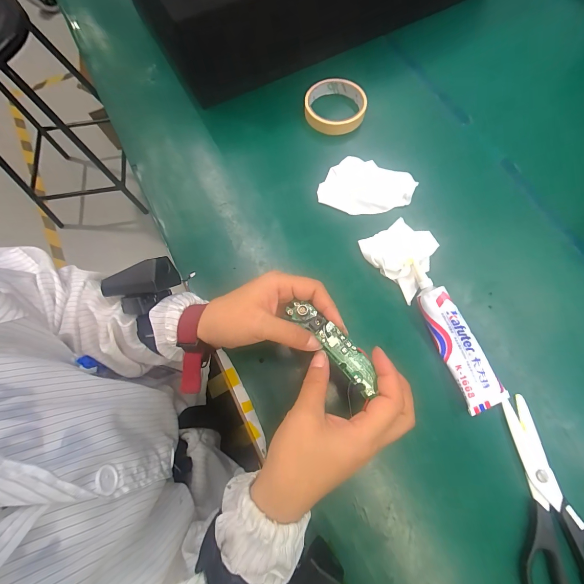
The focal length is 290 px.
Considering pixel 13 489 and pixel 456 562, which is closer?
pixel 13 489

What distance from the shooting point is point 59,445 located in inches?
7.78

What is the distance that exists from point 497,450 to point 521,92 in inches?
19.77

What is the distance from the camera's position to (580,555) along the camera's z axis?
0.269 meters

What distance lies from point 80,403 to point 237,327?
129mm

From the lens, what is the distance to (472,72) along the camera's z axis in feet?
1.489

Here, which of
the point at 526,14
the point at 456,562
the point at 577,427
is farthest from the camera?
the point at 526,14

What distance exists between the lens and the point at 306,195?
0.399 m

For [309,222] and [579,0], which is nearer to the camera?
[309,222]

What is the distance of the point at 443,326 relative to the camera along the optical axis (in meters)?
0.323

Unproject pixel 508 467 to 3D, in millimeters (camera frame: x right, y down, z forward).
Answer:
(215, 175, 293)

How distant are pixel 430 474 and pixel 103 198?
1263mm

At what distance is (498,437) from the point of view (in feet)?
0.984

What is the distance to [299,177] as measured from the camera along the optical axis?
16.07 inches

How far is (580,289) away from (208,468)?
19.87 inches

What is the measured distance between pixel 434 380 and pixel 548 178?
32.2 cm

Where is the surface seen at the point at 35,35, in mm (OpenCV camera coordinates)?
(-698, -698, 801)

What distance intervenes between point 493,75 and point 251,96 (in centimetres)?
37.3

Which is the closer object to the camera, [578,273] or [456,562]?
[456,562]

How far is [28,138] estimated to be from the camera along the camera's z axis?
1.321 meters

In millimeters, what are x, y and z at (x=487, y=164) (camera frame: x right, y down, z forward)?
(271, -176, 409)

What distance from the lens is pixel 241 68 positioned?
559mm

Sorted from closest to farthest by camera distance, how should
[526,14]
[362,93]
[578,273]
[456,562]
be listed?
1. [456,562]
2. [578,273]
3. [362,93]
4. [526,14]
